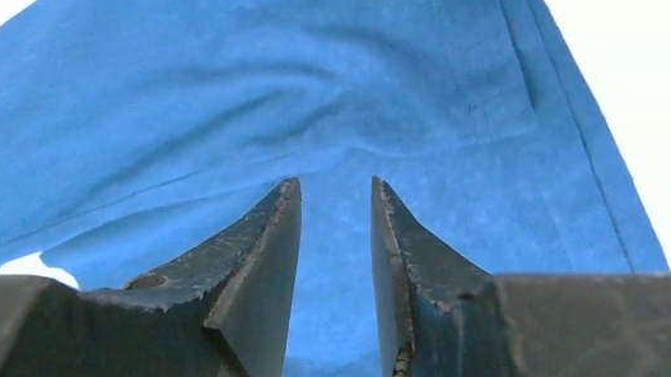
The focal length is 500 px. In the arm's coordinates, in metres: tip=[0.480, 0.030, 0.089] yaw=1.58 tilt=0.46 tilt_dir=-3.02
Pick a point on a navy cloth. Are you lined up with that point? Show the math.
Navy cloth: at (329, 18)
Spot straight below the gripper: (351, 100)
Error right in the picture ≈ -0.010 m
Error up in the picture ≈ 0.036 m
Picture right, in the arm's axes = (cos(yaw), sin(yaw)) = (cos(1.58), sin(1.58)) = (-0.009, 1.000)
Picture up, in the arm's axes = (-sin(yaw), cos(yaw)) = (-1.000, -0.009)
Move = error right · picture right + error up · picture up = -0.010 · (-0.009, 1.000) + 0.036 · (-1.000, -0.009) = (-0.036, -0.010) m
Target = tip + move = (0.480, 0.030) + (-0.036, -0.010) = (0.444, 0.020) m
Length of the move = √((-0.036)² + (-0.010)²) = 0.037 m
Lined up (within 0.02 m)? 0.037 ≥ 0.02, so no
